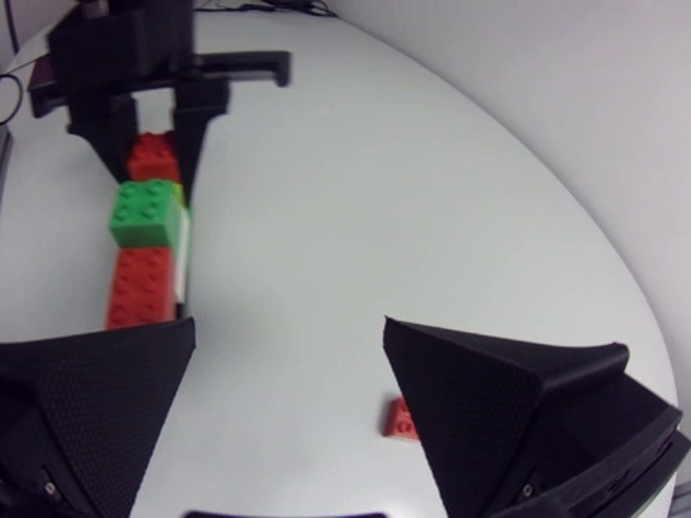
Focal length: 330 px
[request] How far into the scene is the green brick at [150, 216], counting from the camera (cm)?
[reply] 13.8 cm
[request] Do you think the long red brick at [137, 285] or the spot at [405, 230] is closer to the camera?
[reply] The long red brick at [137, 285]
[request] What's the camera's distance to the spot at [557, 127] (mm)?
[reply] 518 mm
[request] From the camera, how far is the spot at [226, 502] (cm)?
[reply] 16.9 cm
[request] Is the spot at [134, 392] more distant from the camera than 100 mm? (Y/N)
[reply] N
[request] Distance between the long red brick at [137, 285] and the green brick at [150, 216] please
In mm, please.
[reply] 35 mm
